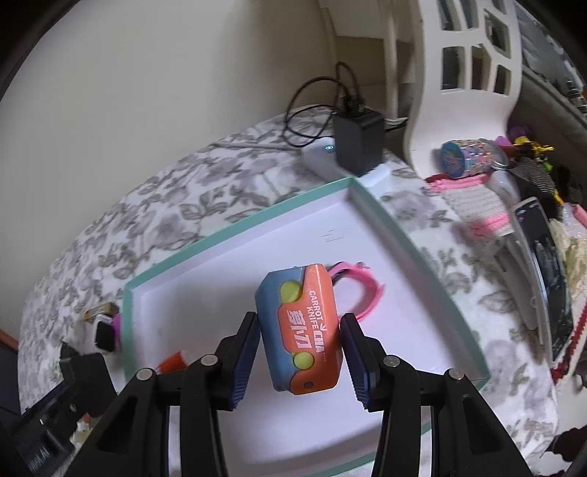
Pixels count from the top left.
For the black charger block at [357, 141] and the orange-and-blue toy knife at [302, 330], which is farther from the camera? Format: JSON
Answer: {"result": "black charger block"}
